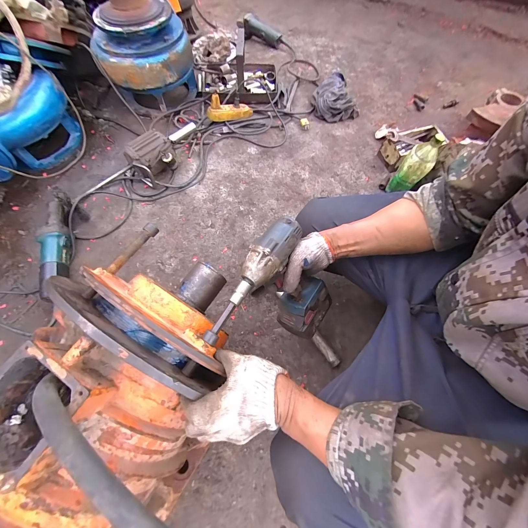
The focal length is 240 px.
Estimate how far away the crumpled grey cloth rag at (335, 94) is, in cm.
101.7
